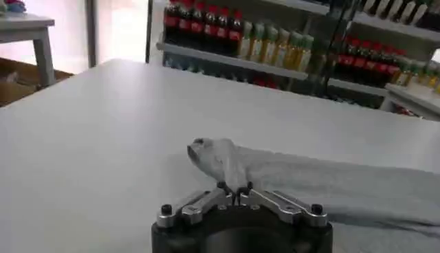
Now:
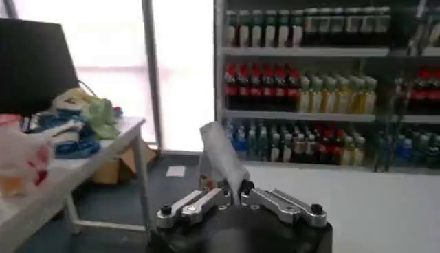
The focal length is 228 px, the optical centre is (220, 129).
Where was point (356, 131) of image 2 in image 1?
[289, 90]
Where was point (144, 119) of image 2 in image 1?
[53, 20]
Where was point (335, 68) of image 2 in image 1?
[283, 25]
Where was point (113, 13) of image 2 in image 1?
out of view
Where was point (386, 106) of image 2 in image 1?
[317, 66]
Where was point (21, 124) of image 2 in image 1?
out of view
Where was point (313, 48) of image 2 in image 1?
out of view
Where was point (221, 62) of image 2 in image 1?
out of view
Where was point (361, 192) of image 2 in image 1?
[253, 95]
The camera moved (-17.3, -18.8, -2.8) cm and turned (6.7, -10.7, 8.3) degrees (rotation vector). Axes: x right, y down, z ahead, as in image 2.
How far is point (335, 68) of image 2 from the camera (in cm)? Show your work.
In image 1: (283, 25)
Lens distortion: small
Without the rotation = (283, 25) rotated by (-6.7, 10.7, -8.3) degrees = (313, 39)
Disparity in y = 39 - 68 = -29 px
Pixels from centre = 39 - 129 = -90 px
Depth = (focal length * move down - pixels from centre * move ahead) / disparity = (228 * (-18.8) - (-90) * (-2.8)) / (-29) = (-4286.4 - 252) / (-29) = -4538.4 / (-29) = 156.5 cm
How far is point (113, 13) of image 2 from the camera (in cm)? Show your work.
In image 1: out of view, so can't triangulate
Estimated depth ≈ 187.4 cm
